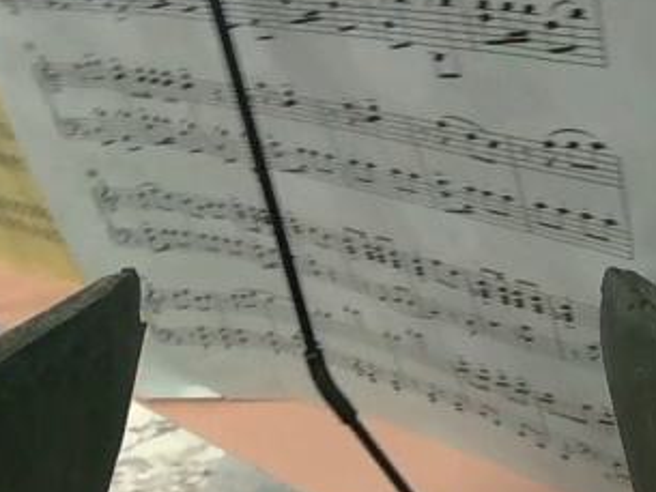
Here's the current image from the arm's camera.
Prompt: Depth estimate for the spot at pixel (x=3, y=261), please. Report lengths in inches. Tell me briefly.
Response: About 15.6 inches.

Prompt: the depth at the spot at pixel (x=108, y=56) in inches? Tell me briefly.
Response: Maybe 8.5 inches.

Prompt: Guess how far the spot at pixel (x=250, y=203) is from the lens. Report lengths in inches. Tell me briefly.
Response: About 8.9 inches from the camera.

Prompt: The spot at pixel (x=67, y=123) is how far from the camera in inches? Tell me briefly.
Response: The camera is 9.7 inches from the spot at pixel (x=67, y=123).

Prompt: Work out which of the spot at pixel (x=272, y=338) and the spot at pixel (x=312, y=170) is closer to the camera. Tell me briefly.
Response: The spot at pixel (x=312, y=170).

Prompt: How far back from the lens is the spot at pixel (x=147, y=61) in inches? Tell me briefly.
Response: Somewhere near 8.1 inches.

